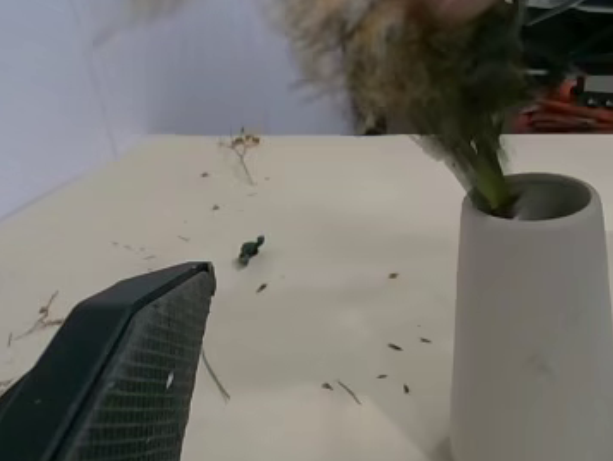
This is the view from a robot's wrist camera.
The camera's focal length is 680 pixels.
Relative to the camera, the spot at column 454, row 28 sits at a depth of 21 centimeters.
From where the picture was taken, the spot at column 560, row 374 is about 25 centimeters away.
The estimated depth of the spot at column 72, row 21 from the camera is 78 centimeters.
The spot at column 454, row 28 lies at a distance from the spot at column 388, row 334 of about 25 centimeters.
The estimated depth of the spot at column 517, row 33 from the camera is 22 centimeters.
The spot at column 388, row 334 has a depth from the camera of 42 centimeters.
